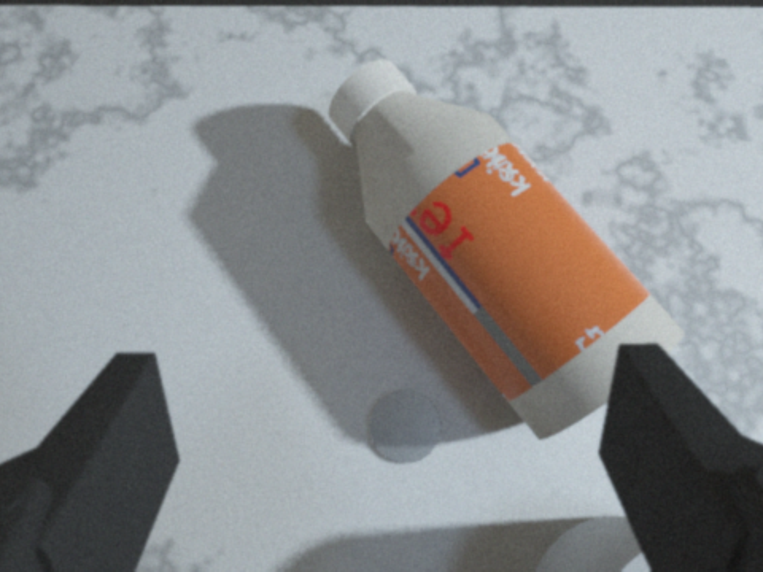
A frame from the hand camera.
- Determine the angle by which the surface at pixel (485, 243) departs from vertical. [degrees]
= 68
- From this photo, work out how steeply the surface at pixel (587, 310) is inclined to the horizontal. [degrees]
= 2
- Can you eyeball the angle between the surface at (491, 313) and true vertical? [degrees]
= 43
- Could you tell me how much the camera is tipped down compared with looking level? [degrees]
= 74
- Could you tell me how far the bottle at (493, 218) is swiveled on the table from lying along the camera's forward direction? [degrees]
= 40
